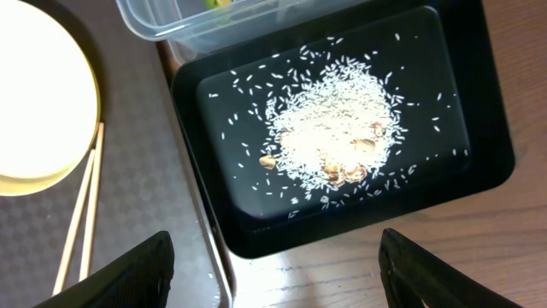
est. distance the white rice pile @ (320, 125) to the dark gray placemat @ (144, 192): 19.6 cm.
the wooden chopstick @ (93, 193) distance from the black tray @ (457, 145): 38.2 cm.
